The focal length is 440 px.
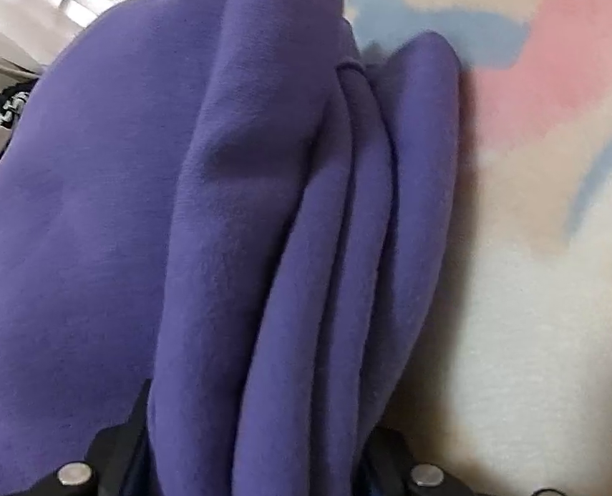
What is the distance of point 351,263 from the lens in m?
0.097

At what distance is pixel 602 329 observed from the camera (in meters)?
0.079

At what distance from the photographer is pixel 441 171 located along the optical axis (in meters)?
0.112

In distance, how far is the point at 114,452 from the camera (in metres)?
0.076

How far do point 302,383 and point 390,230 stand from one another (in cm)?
4.5

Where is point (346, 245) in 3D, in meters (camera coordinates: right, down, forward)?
(0.009, -0.001, 0.099)

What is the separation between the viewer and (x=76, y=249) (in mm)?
114

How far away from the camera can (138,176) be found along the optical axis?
0.391 feet

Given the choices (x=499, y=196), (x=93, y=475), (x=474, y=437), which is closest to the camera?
(x=93, y=475)

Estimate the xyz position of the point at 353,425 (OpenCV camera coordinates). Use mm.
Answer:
(11, 36, 84)

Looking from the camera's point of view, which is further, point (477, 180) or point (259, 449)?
point (477, 180)

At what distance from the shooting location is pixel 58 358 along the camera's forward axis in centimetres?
10.1

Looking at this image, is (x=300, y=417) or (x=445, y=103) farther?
(x=445, y=103)

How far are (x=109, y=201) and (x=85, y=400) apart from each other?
57 mm

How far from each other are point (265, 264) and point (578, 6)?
134 millimetres

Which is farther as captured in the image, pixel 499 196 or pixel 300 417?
pixel 499 196

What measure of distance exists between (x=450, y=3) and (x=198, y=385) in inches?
6.67

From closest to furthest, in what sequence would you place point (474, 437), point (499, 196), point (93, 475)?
point (93, 475)
point (474, 437)
point (499, 196)

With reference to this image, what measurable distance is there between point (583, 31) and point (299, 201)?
10.9cm

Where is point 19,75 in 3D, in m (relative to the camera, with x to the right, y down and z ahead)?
(-0.987, -0.641, 1.224)

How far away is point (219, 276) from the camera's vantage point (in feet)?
0.288

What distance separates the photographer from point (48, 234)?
121 millimetres

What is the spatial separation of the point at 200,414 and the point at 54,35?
154.4cm
